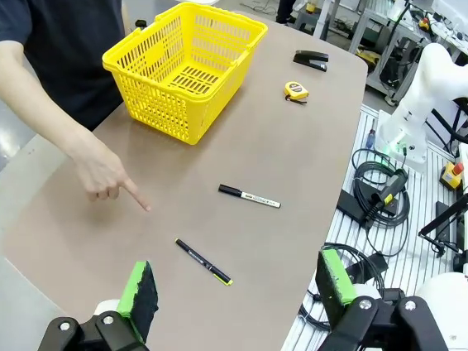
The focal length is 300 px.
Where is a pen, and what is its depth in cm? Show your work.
Pixel: (202, 262)
Endpoints: (176, 239), (230, 283)
Apparent size = √((230 - 176)² + (283 - 239)²) = 70 px
Physical size ≈ 13.3 cm
Distance = focal length × physical size / apparent size = 300 × 13.3 / 70 = 57.0 cm
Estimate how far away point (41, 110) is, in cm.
46.5
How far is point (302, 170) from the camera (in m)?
0.690
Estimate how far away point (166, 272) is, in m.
0.529
